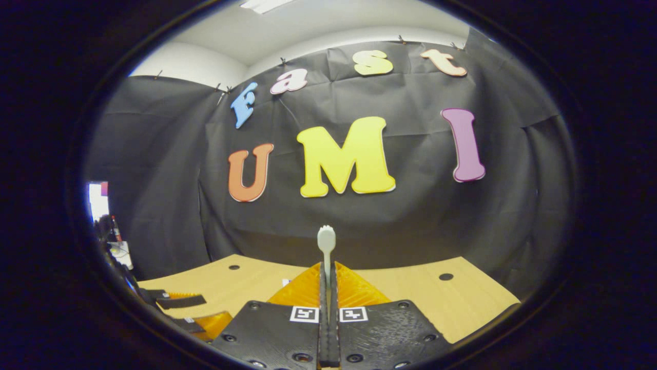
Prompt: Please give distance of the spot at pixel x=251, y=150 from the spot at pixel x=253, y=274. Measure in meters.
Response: Approximately 0.665 meters.

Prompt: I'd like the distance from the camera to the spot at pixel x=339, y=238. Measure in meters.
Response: It's 0.583 meters away.

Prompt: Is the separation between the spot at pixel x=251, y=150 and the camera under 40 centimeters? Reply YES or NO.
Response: NO

